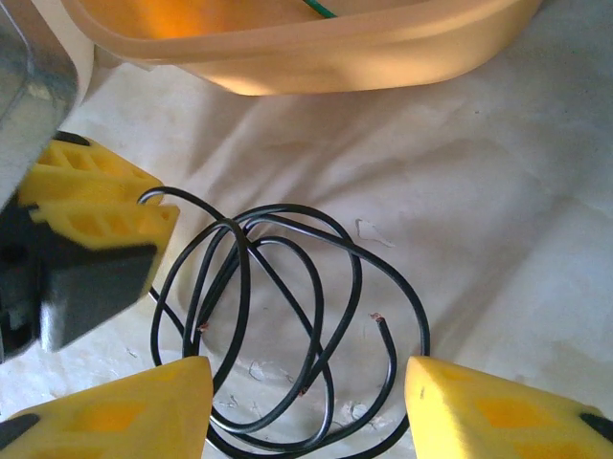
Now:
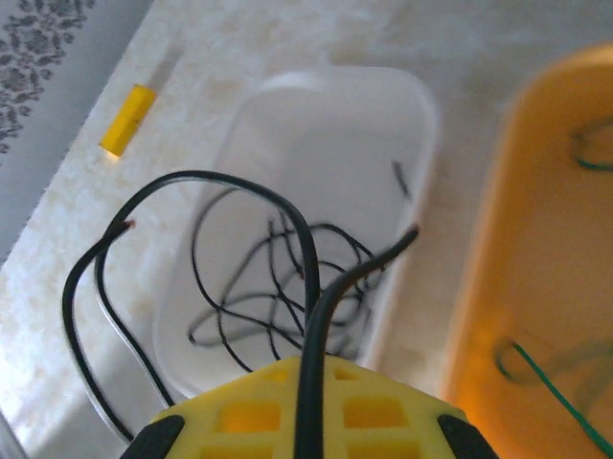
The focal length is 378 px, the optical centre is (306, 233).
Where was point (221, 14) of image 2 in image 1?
out of view
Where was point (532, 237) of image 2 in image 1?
out of view
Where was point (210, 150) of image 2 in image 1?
out of view
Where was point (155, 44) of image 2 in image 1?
out of view
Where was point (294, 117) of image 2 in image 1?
out of view
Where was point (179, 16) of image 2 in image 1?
out of view
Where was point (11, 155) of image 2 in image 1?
out of view
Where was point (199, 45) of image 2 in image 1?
out of view
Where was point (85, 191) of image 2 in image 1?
out of view
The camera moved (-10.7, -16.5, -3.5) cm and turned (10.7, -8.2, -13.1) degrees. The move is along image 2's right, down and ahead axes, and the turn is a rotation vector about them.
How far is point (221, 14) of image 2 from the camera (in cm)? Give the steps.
Same point in image 1: out of view, so can't triangulate
Depth ~ 44.9 cm
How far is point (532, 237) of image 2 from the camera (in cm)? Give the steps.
Same point in image 1: out of view, so can't triangulate
Depth ~ 23.7 cm
